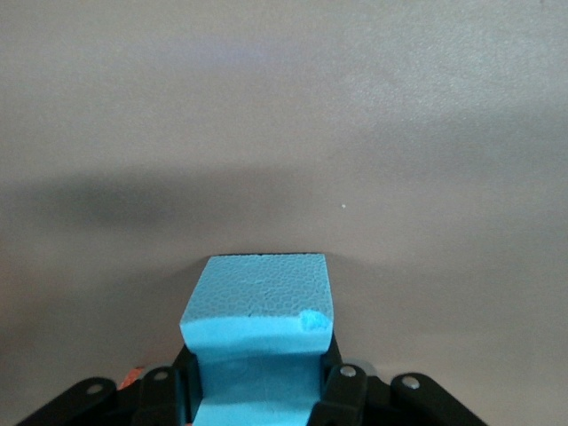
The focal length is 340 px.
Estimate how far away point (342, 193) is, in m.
0.18
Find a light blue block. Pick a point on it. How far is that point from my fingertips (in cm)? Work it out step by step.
Where the fingertips would meet: pixel (263, 339), depth ≈ 16.4 cm
Light blue block: pixel (257, 323), depth ≈ 12.0 cm
Forward = object depth − fingertip depth = 12.0 − 16.4 = -4.4 cm
Right of the fingertips ≈ 0.1 cm
Down from the fingertips ≈ -2.2 cm
Straight-line distance = √(forward² + right² + down²) = √((-4.4)² + 0.1² + (-2.2)²) = 4.9 cm
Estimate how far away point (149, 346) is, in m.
0.20
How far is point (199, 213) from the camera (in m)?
0.18
